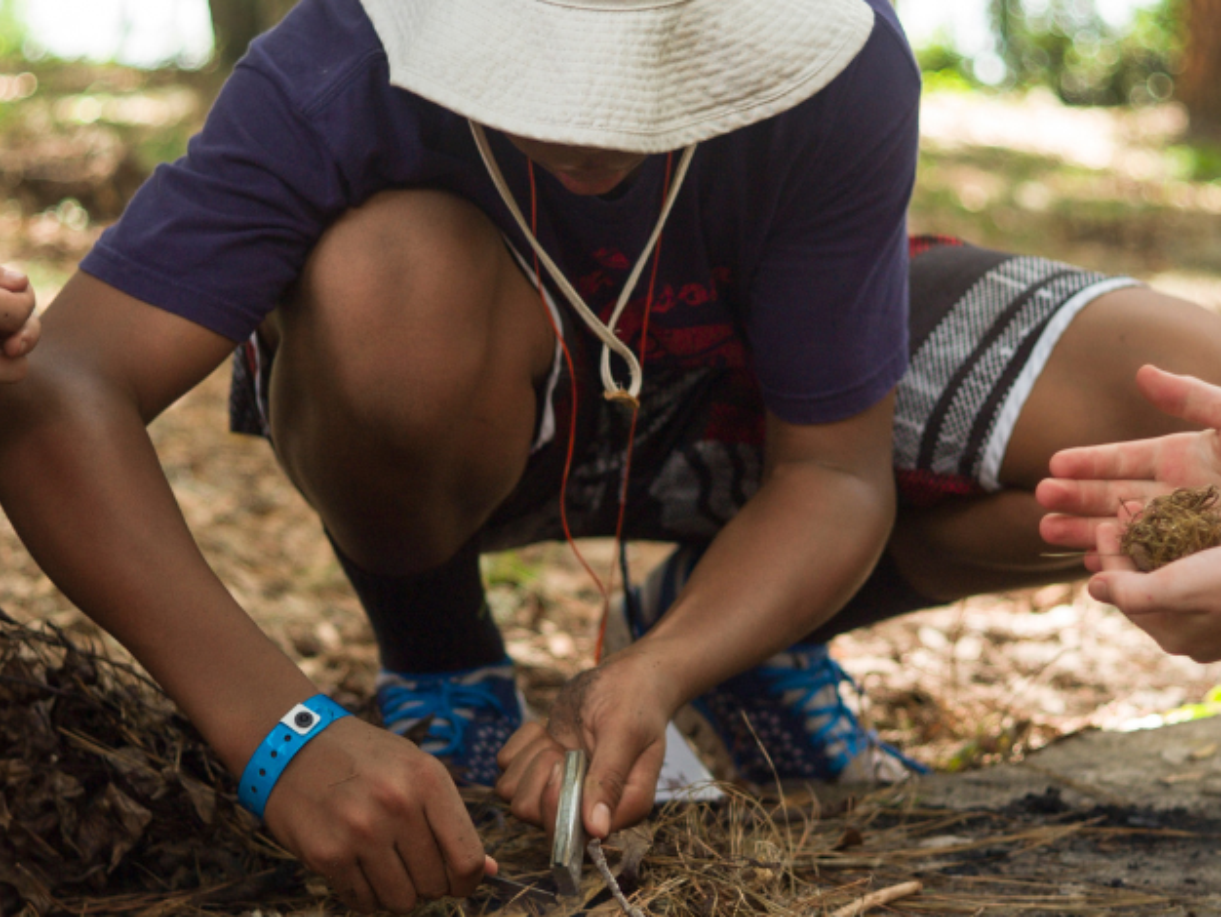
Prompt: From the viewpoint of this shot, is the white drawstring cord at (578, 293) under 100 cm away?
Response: No.

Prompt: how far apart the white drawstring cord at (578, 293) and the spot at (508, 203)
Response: 97 mm.

